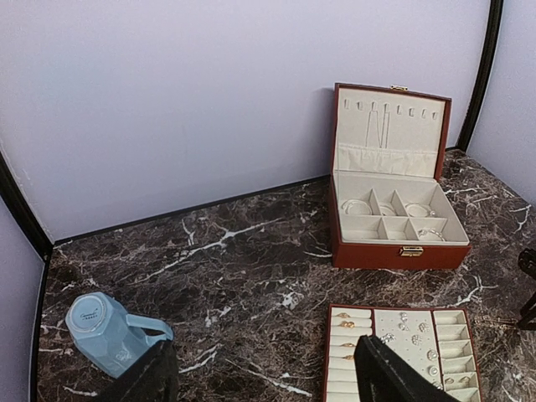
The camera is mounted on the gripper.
Operator: Which half of the picture would contain the red-brown hinged box at (394, 219), left or right, after a flip that keeps the top and bottom edges where they are?
Robot: left
Operator: If the camera had to face the red-brown hinged box at (394, 219) squarely, which way would it rotate, left or right?
Robot: right
